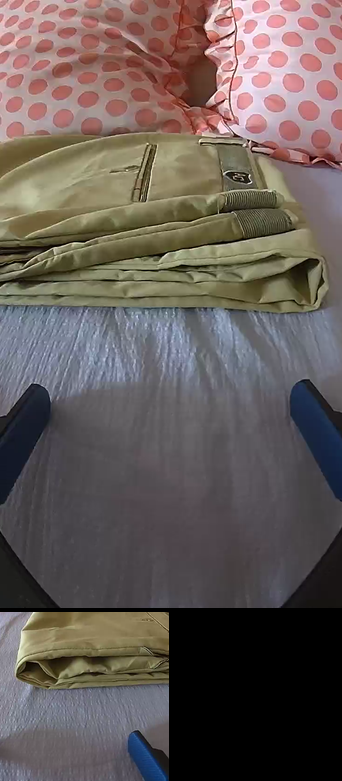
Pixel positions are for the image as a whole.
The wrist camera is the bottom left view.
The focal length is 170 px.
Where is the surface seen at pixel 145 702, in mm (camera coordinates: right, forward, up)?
(57, 146, -6)

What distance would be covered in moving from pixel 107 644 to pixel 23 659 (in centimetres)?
7.4

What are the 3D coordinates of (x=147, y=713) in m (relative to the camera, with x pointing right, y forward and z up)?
(0.057, 0.138, -0.015)

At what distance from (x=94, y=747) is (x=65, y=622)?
16.8 centimetres

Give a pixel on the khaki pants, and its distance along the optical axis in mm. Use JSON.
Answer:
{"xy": [109, 643], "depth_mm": 143}

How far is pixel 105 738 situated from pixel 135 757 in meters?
0.028

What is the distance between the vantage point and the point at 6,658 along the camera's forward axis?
6.62 inches

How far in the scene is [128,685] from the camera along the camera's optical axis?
0.158 metres

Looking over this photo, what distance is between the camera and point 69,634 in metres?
0.163

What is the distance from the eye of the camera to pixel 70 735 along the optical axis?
0.117m

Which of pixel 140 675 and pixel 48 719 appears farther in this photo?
pixel 140 675

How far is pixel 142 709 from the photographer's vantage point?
5.54 inches

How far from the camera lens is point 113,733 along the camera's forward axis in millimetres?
122

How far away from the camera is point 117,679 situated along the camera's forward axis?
151mm

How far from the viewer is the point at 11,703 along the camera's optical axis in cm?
12.9

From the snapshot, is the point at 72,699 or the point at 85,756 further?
the point at 72,699

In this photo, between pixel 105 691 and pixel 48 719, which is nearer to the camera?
pixel 48 719

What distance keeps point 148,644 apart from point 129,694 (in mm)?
54
